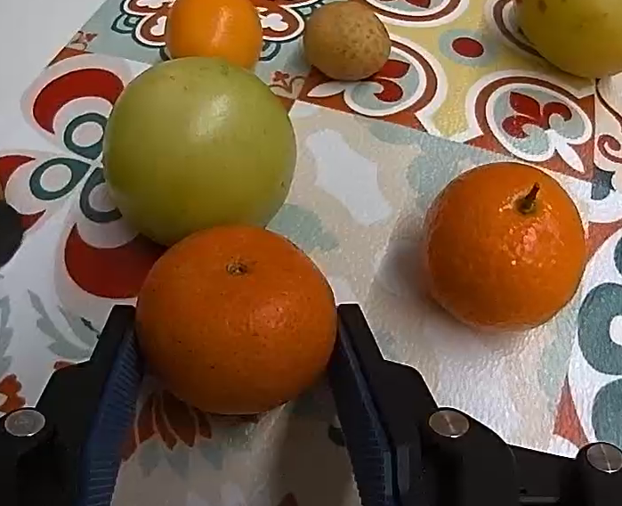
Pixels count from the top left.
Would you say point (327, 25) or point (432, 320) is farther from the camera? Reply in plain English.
Looking at point (327, 25) and point (432, 320), the one further back is point (327, 25).
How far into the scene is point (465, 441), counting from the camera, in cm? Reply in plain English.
The camera is separated from point (465, 441) by 7.9 cm.
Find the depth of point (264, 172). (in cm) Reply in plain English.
The camera is separated from point (264, 172) by 12.4 cm.
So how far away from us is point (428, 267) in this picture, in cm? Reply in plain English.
In camera coordinates, point (428, 267) has a depth of 12.5 cm.
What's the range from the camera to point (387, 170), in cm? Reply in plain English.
Looking through the camera, point (387, 170) is about 15.8 cm away.
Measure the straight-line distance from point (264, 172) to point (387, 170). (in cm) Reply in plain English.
The straight-line distance between point (264, 172) and point (387, 170) is 4.7 cm.
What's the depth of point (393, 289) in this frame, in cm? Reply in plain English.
Point (393, 289) has a depth from the camera of 14.0 cm.
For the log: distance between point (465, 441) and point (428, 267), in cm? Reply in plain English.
The direct distance between point (465, 441) and point (428, 267) works out to 5.3 cm.
